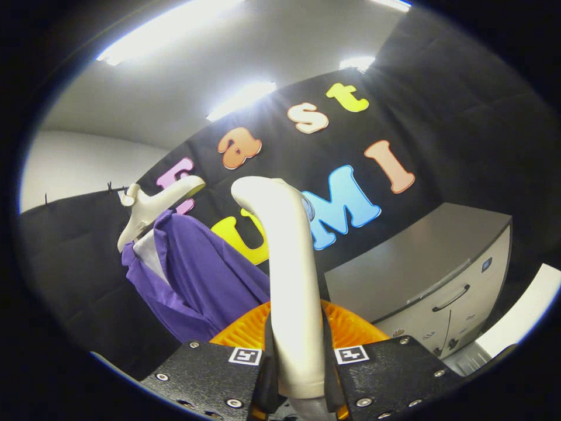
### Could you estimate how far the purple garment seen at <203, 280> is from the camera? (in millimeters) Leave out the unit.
367

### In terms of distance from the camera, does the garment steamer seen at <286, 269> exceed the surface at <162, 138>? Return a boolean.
False

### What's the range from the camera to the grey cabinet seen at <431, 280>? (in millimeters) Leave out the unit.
285

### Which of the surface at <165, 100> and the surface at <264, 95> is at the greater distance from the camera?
surface at <165, 100>

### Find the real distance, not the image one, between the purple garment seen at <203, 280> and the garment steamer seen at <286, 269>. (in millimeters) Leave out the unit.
334

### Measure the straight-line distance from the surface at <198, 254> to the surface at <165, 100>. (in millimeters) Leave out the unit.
2887

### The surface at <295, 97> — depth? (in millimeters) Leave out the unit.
932

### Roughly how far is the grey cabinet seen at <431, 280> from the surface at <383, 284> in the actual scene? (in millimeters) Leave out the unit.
125

